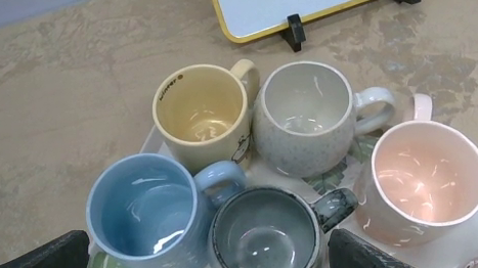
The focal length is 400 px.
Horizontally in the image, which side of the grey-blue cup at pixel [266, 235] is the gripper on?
Left

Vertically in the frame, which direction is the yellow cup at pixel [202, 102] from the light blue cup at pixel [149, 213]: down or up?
Up

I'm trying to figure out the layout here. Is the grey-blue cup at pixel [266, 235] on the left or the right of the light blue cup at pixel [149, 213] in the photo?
Right

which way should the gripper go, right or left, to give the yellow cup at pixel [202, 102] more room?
Right

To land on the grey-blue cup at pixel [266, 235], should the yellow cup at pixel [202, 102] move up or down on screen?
Down

